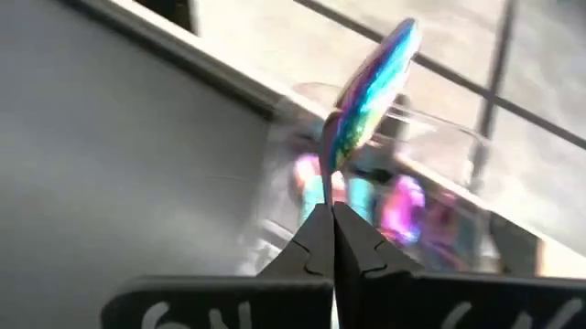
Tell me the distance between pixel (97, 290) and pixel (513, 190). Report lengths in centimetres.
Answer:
Roughly 161.3 cm in a straight line.
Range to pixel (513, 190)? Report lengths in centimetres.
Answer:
About 135.8 cm.
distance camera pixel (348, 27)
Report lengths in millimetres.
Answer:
The depth is 1610 mm.
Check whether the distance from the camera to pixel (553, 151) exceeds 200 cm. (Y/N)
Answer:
N
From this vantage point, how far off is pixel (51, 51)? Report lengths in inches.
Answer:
I'd estimate 12.5 in.
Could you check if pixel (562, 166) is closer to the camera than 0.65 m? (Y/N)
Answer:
N
